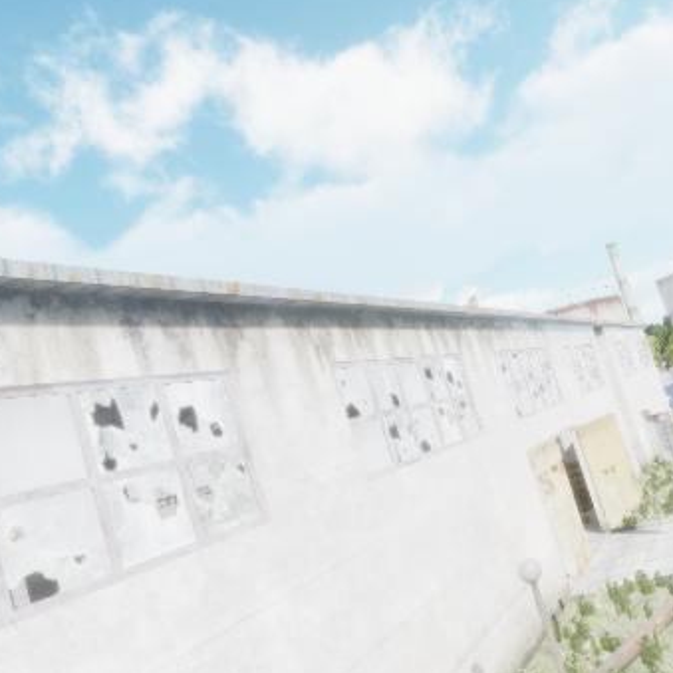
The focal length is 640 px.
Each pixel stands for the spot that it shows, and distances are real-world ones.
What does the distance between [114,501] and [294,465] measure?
732 inches

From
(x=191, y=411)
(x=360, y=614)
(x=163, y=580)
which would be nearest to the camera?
(x=163, y=580)

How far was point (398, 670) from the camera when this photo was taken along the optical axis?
372 inches

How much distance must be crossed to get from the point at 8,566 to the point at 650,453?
29.8 metres

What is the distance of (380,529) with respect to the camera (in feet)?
34.0

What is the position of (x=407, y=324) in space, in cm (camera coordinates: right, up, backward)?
(162, 21, -1372)

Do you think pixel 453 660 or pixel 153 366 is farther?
pixel 453 660

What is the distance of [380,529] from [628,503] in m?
15.6

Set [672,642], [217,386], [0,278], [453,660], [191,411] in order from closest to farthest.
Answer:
[0,278]
[453,660]
[672,642]
[217,386]
[191,411]

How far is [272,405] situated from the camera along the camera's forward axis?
9.35 metres

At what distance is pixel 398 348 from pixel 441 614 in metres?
5.16

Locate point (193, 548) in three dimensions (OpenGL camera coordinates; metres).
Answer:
(-1.59, -2.47, -7.51)

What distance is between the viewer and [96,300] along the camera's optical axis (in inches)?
301

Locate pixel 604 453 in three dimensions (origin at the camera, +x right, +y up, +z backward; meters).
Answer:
(9.88, -4.36, -21.96)

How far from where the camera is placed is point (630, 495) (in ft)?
72.4

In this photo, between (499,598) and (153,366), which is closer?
(153,366)

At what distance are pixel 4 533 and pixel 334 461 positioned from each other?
26.9 ft

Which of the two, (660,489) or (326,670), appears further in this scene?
(660,489)

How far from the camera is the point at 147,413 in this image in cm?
2133

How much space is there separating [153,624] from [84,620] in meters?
0.76

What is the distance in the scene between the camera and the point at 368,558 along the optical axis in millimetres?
9833

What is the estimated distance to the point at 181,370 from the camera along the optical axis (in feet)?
27.1

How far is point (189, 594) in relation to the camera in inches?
283
